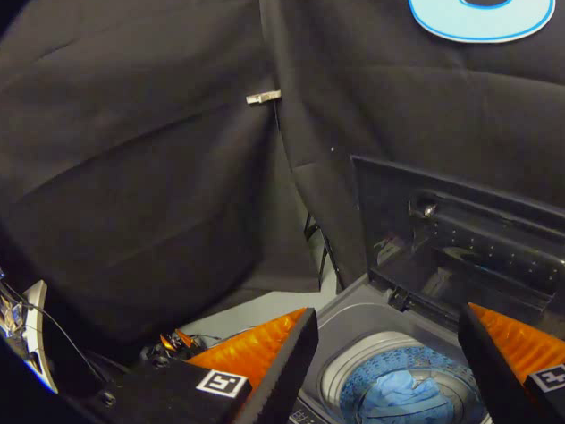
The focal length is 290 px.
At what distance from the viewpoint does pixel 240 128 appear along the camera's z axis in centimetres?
86.7

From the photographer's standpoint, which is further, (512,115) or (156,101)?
(156,101)

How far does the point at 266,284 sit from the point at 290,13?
1.099 metres

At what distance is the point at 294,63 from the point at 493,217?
77.1cm

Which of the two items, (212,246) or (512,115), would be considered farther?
(212,246)

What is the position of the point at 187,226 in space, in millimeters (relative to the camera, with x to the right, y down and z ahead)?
(-320, 57, 935)

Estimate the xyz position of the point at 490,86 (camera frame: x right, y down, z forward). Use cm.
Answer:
(34.1, -25.6, 36.7)

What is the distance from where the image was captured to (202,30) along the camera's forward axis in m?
0.679

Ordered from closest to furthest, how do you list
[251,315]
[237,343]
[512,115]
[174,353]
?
[237,343]
[512,115]
[174,353]
[251,315]

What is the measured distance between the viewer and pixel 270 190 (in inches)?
40.00

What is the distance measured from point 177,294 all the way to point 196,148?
0.598m

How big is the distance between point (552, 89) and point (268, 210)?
0.928 metres

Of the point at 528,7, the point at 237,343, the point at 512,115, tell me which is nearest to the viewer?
the point at 237,343

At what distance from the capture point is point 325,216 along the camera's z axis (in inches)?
38.56

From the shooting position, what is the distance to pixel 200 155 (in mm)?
853

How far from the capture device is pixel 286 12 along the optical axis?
0.676 m

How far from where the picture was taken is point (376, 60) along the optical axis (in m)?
0.551

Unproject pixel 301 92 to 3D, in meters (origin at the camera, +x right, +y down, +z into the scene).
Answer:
(0.035, -0.399, 0.803)

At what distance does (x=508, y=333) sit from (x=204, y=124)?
2.862 feet

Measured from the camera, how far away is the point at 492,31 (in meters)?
0.301

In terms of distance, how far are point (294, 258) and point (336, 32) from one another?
0.889 m

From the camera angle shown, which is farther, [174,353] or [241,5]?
[174,353]

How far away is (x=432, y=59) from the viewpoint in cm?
43.7
